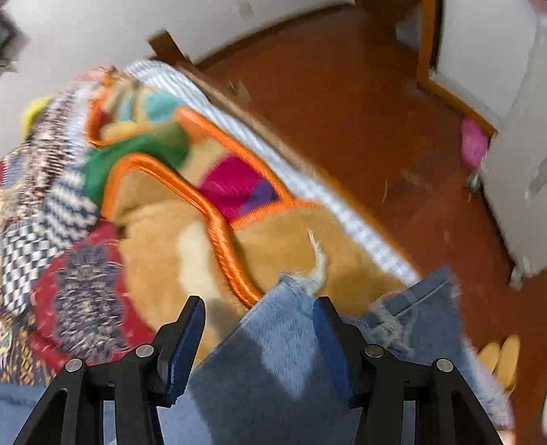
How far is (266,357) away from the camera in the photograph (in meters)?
0.116

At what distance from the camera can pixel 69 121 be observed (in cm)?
24.9

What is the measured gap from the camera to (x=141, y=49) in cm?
95.1

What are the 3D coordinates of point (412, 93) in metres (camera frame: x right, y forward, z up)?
(0.589, 0.833, 0.548)

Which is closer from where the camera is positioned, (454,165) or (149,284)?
(149,284)

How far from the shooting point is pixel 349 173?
0.754 m

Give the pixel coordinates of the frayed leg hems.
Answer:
(391, 327)

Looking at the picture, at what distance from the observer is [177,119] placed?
0.184 meters

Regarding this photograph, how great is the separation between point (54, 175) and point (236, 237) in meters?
0.288

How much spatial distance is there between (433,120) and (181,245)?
0.998 meters

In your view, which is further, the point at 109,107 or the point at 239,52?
the point at 239,52

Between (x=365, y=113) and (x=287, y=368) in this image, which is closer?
(x=287, y=368)

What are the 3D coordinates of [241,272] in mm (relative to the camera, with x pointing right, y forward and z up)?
(-19, 146, -30)

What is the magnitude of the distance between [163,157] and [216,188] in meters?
0.051

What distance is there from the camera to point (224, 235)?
15.8 cm

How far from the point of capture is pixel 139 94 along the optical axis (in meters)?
0.250

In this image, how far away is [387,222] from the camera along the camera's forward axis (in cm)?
66.8

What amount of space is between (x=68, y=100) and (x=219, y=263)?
428 mm
